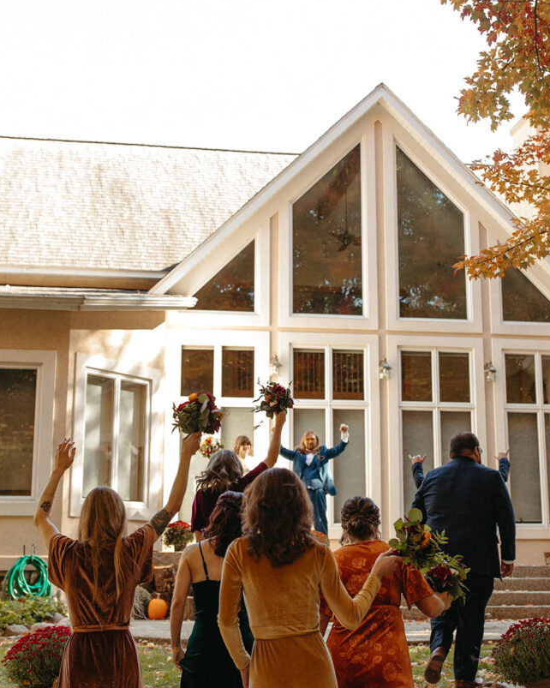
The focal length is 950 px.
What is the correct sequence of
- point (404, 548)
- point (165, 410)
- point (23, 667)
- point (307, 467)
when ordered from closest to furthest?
point (404, 548), point (23, 667), point (307, 467), point (165, 410)

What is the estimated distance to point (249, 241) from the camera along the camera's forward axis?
1355 cm

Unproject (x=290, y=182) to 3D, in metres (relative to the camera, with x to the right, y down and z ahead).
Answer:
(0.23, -2.30, 13.64)

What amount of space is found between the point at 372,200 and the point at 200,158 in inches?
209

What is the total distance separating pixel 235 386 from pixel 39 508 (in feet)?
30.5

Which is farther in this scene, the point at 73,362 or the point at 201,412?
the point at 73,362

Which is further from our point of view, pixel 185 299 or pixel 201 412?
pixel 185 299

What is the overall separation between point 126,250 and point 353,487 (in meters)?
5.17

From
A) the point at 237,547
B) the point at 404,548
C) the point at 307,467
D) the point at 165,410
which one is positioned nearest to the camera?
the point at 237,547

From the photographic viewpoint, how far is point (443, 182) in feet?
46.6

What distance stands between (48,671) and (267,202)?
855 centimetres

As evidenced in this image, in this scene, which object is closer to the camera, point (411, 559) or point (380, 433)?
point (411, 559)

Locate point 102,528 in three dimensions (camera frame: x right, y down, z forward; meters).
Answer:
(-0.67, 0.71, 3.68)

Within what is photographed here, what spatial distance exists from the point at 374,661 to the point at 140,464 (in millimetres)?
8916

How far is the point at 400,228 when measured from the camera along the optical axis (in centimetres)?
1396

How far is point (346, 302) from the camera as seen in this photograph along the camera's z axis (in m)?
13.6

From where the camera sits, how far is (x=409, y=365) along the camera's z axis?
13523 millimetres

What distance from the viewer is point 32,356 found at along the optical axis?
11.8m

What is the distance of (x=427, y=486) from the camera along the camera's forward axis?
6556mm

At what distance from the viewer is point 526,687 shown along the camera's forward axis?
612 centimetres

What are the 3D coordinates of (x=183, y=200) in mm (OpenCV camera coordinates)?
(-1590, -2492, 16620)

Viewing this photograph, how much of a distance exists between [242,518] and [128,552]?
0.47 metres

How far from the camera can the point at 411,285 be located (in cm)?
1379
